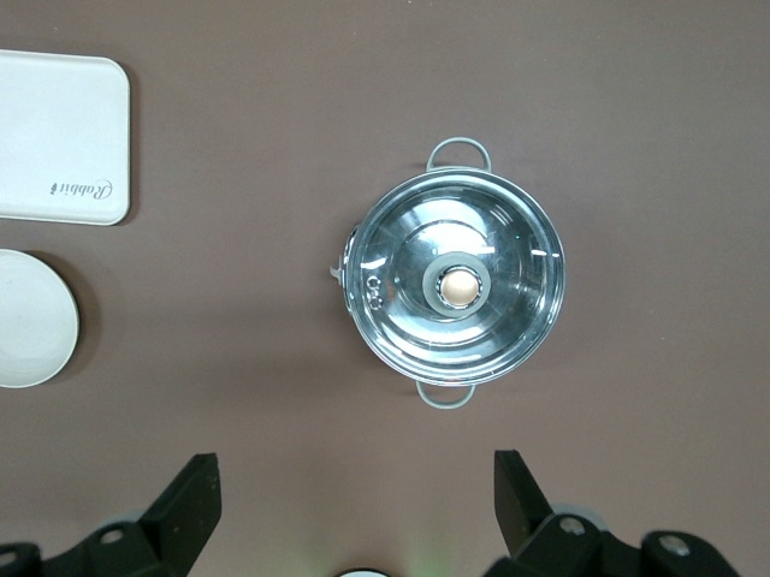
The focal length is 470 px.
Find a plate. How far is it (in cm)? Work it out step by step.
Pixel: (39, 309)
Opposite edges: (39, 260), (39, 382)
Size in the image = 382 − 260 = 122 px
Real size ≈ 17.9 cm
Depth = focal length × real size / size in the image = 470 × 17.9 / 122 = 69.0 cm
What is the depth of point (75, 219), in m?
0.65
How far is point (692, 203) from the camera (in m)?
0.62
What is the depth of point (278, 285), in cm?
65.8
